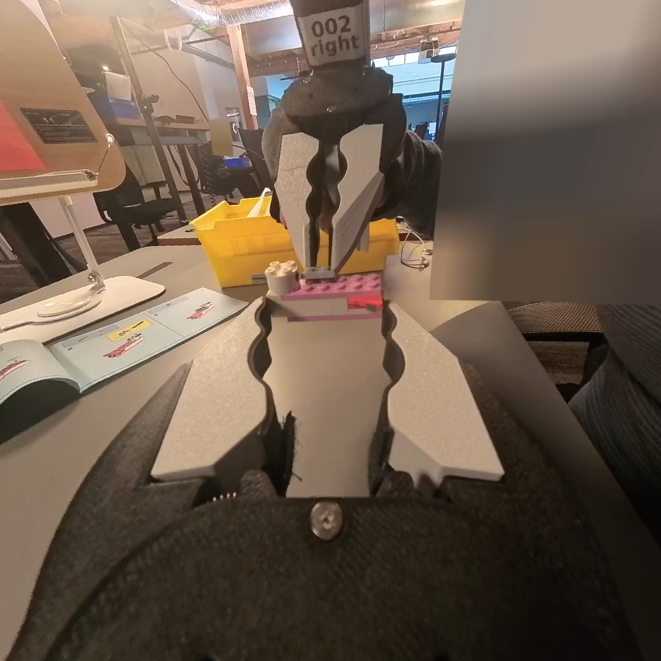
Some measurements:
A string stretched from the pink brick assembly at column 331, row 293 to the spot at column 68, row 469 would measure 22 cm.
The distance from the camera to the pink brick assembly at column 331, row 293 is 13 cm.
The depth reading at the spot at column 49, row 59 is 37 cm.
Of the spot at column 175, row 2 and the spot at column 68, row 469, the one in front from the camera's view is the spot at column 68, row 469.
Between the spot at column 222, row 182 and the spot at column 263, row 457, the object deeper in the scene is the spot at column 222, row 182.
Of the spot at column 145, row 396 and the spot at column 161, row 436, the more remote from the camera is the spot at column 145, row 396.
